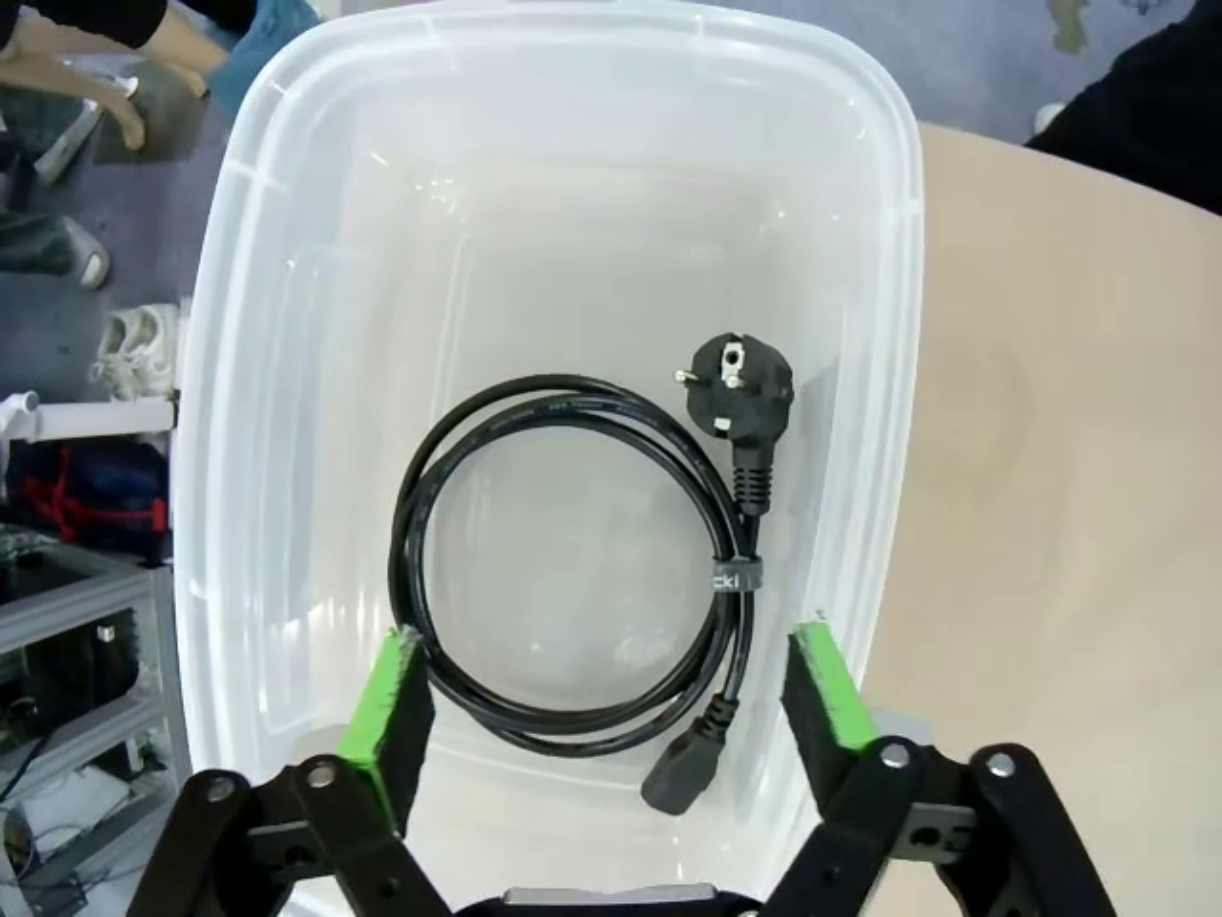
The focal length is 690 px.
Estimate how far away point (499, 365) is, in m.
0.292
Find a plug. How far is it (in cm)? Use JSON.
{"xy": [739, 381], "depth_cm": 22.8}
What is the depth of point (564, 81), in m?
0.204
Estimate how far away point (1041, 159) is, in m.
0.254
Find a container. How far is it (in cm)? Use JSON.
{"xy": [472, 195], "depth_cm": 28.0}
